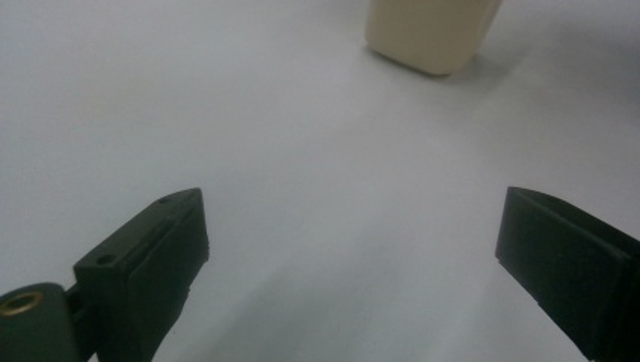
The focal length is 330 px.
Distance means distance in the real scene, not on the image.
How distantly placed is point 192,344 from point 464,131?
0.611 ft

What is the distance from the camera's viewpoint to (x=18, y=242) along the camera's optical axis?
13.7 centimetres

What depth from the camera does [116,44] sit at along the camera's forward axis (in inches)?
9.51

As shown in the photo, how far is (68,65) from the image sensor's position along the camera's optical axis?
0.722 ft

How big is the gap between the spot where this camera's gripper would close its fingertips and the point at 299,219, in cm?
4.7

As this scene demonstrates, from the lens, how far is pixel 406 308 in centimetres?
13.1

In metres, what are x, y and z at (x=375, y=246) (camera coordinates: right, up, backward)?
(0.025, -0.030, -0.148)

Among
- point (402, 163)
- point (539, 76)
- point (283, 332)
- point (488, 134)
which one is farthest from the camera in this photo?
point (539, 76)

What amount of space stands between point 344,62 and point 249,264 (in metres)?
0.174

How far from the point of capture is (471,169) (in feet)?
0.606

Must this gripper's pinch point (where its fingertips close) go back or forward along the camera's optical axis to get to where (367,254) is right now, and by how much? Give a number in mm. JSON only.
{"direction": "forward", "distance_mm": 32}

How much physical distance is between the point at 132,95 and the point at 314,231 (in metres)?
0.149

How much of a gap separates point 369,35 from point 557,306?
22.2cm

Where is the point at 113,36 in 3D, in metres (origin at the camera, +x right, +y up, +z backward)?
(-0.157, 0.110, -0.247)

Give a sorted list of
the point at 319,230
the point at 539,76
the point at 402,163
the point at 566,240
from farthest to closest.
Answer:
the point at 539,76
the point at 402,163
the point at 319,230
the point at 566,240

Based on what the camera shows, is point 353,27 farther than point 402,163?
Yes

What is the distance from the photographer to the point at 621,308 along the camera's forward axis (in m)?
0.061

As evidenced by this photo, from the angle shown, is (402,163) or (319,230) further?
(402,163)

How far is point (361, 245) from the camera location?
0.148 meters

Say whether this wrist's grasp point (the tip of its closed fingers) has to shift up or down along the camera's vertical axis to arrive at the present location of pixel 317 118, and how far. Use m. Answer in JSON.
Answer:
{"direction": "up", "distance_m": 0.046}

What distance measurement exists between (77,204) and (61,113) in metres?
0.074

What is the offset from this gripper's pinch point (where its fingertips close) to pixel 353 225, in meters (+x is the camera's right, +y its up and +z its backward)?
(0.006, -0.013, -0.041)

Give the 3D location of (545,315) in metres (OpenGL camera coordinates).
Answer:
(0.092, -0.055, -0.133)

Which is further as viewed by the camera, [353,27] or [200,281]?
[353,27]

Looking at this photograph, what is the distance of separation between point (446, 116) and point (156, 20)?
243 millimetres

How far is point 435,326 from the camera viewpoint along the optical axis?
127 millimetres

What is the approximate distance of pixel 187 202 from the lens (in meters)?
0.080
